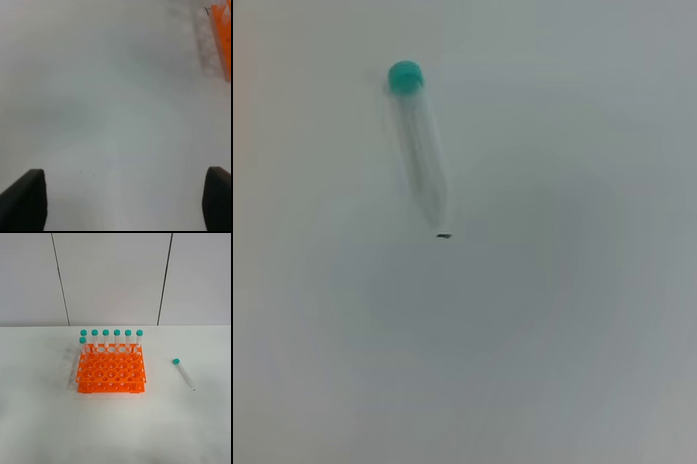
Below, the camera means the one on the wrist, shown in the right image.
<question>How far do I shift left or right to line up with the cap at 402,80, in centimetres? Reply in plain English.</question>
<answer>I need to move sideways to line up with the cap at 402,80, and the move is 2.6 centimetres left.</answer>
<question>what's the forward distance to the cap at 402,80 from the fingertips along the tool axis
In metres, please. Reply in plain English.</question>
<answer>Ignoring sideways offset, the cap at 402,80 is ahead of the fingertips along the approach axis by 0.438 metres.</answer>
